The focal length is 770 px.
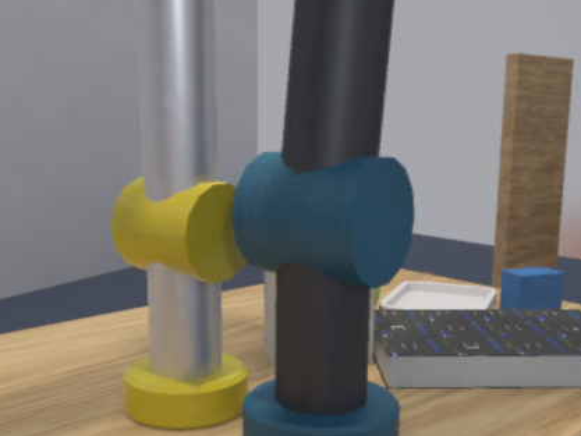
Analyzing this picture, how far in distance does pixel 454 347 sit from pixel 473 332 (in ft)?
0.190

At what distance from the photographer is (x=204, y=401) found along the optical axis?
1.914 ft

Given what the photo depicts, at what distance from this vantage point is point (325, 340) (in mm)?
521

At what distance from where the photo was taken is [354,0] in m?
0.505

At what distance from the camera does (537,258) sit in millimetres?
2743

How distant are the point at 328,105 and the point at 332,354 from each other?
0.168 metres

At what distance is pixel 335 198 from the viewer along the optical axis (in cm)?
48.8

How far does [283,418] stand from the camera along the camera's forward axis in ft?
1.716

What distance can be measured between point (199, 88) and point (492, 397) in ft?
1.181

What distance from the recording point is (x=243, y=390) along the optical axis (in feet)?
2.013

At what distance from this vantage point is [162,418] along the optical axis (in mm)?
583

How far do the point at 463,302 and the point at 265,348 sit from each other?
321mm

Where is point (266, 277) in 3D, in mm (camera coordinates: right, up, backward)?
(-23, -60, -759)

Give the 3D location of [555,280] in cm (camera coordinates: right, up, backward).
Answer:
(31.7, -7.5, -91.2)

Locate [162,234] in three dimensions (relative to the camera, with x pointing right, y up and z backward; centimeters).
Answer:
(-9.5, -1.3, -57.1)

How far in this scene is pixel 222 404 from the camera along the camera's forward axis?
1.943 feet
